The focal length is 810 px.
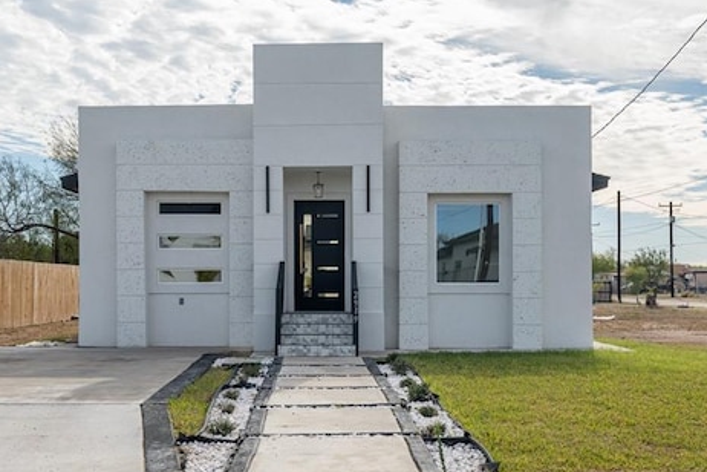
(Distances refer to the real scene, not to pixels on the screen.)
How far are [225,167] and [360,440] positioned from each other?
8.43 meters

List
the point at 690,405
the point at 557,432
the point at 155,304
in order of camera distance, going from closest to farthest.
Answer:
the point at 557,432
the point at 690,405
the point at 155,304

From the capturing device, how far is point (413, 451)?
713 cm

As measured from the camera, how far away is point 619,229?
174 ft

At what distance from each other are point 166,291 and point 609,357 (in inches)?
314

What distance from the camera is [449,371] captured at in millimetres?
11542

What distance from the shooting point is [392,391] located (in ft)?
33.1

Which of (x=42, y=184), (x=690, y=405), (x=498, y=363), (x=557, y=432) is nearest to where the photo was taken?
(x=557, y=432)

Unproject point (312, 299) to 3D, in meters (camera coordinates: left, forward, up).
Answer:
(0.79, 15.70, -1.24)

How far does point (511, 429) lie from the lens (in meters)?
7.71

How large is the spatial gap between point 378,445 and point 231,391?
294cm

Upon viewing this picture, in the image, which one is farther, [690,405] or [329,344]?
[329,344]

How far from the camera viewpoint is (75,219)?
35.8 m

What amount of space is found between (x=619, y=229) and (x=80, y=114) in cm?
4401

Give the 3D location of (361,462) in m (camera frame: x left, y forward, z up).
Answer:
(-0.07, 6.84, -1.92)

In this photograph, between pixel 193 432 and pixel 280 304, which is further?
pixel 280 304

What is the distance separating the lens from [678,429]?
7742mm

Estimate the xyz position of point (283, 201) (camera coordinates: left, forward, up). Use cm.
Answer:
(131, 1513, 65)

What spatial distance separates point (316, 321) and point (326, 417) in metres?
5.73

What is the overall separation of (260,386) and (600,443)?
4657mm

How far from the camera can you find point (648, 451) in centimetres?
697

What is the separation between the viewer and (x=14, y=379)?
10.7 meters

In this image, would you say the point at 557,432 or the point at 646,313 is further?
the point at 646,313
